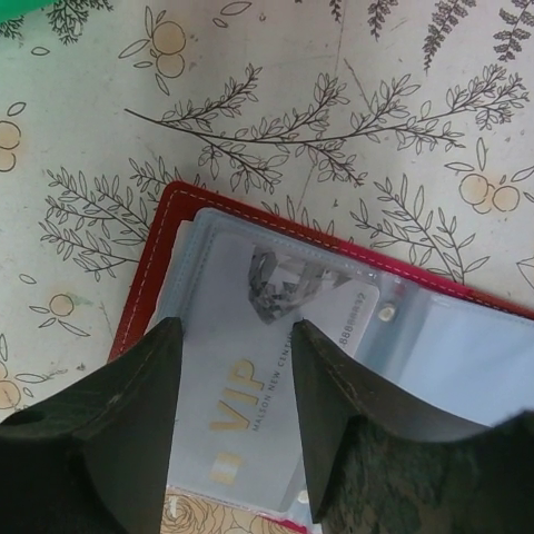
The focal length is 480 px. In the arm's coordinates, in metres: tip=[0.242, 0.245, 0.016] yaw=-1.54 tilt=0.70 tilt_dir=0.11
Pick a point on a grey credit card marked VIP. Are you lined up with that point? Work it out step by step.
Grey credit card marked VIP: pixel (235, 389)
Where the gripper would land if lowered vertically: (237, 330)
Offset right in the image: about -0.001 m
Offset up in the image: about -0.020 m
Image right, in the arm's axes = (cos(yaw), sin(yaw)) = (cos(-1.54), sin(-1.54)) = (0.031, -1.000)
Image up, in the arm's axes = (-sin(yaw), cos(yaw)) = (1.000, 0.031)
Move = offset right * image right + offset up * image up = -0.001 * (0.031, -1.000) + (-0.020) * (1.000, 0.031) = (-0.020, 0.000) m
Goal = tip + move = (0.242, 0.245) + (-0.020, 0.000) = (0.222, 0.245) m
Distance to move = sqrt((-0.020)^2 + 0.000^2) = 0.02000 m
Lined up (within 0.02 m)? 0.02000 >= 0.02, so no
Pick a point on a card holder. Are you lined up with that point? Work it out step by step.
Card holder: pixel (146, 268)
Where the gripper would land if lowered vertically: (237, 330)
Offset right in the image: about -0.030 m
Offset up in the image: about 0.018 m
Image right, in the arm's axes = (cos(yaw), sin(yaw)) = (cos(-1.54), sin(-1.54)) = (0.031, -1.000)
Image up, in the arm's axes = (-sin(yaw), cos(yaw)) = (1.000, 0.031)
Move = offset right * image right + offset up * image up = -0.030 * (0.031, -1.000) + 0.018 * (1.000, 0.031) = (0.017, 0.031) m
Goal = tip + move = (0.242, 0.245) + (0.017, 0.031) = (0.259, 0.276) m
Distance to move = sqrt(0.017^2 + 0.031^2) = 0.035 m
Lined up (within 0.02 m)? 0.035 >= 0.02, so no
